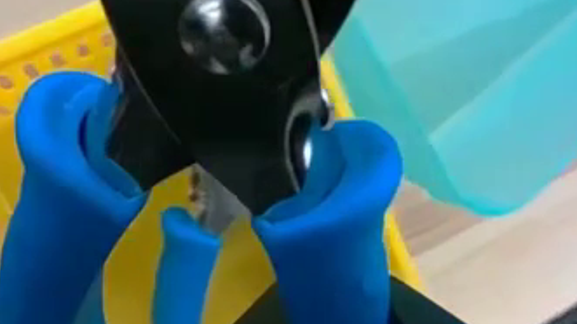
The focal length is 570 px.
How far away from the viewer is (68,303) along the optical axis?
80 millimetres

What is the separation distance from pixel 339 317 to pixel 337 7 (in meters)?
0.04

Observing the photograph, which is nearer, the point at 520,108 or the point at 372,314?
the point at 372,314

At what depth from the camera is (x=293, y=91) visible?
63 mm

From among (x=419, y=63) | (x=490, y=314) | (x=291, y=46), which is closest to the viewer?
(x=291, y=46)

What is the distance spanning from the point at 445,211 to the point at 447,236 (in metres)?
0.01

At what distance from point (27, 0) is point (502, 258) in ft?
0.72

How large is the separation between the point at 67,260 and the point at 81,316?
0.01 meters

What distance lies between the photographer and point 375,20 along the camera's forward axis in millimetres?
222

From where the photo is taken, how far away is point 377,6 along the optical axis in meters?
0.22

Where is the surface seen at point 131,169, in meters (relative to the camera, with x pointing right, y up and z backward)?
(-0.020, -0.001, -0.070)

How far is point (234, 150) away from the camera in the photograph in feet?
0.21

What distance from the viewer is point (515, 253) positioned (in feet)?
0.85

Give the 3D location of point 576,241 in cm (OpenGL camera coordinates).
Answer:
(13.8, -3.8, -27.0)

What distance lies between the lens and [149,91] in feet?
0.20

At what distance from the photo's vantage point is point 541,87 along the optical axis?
9.88 inches

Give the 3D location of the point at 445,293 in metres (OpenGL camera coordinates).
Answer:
(0.070, -0.059, -0.248)

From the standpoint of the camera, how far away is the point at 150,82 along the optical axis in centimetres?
6.1

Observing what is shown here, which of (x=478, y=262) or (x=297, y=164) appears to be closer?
(x=297, y=164)

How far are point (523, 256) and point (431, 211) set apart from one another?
57mm

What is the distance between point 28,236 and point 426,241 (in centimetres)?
19.4

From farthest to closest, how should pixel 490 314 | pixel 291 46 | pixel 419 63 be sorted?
pixel 490 314 → pixel 419 63 → pixel 291 46

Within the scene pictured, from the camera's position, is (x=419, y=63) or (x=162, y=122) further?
(x=419, y=63)
